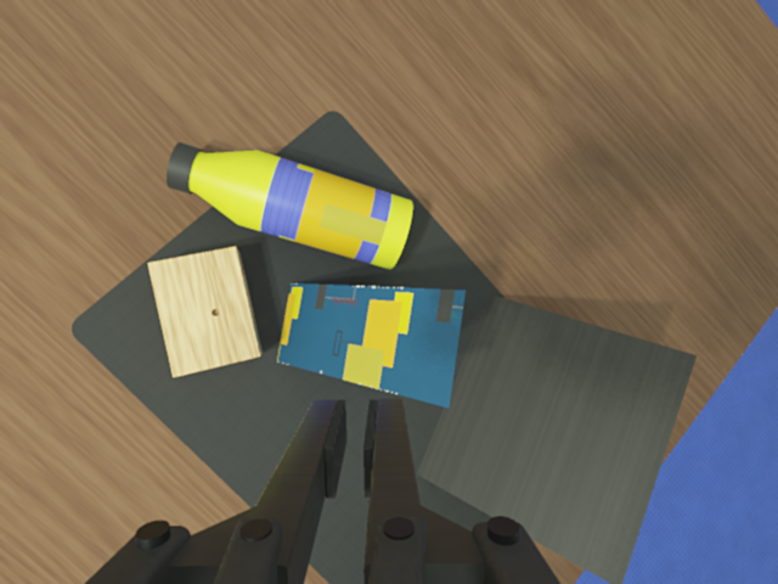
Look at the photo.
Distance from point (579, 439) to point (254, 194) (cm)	26.2 centimetres
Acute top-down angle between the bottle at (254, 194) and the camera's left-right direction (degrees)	15 degrees
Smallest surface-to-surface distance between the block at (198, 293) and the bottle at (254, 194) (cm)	1.6 centimetres
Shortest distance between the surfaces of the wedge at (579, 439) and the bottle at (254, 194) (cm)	8.7 centimetres
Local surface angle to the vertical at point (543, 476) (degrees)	48 degrees
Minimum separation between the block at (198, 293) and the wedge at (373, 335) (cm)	1.1 centimetres
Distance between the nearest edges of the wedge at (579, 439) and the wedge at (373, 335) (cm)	5.0 centimetres
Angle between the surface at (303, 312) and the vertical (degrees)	32 degrees
